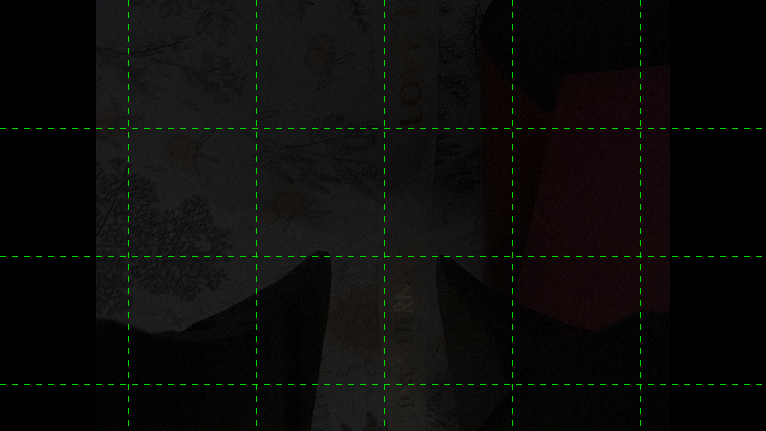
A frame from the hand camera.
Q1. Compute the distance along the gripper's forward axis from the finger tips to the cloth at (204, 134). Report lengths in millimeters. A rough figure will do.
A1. Approximately 33mm.

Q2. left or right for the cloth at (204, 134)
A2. My answer: left.

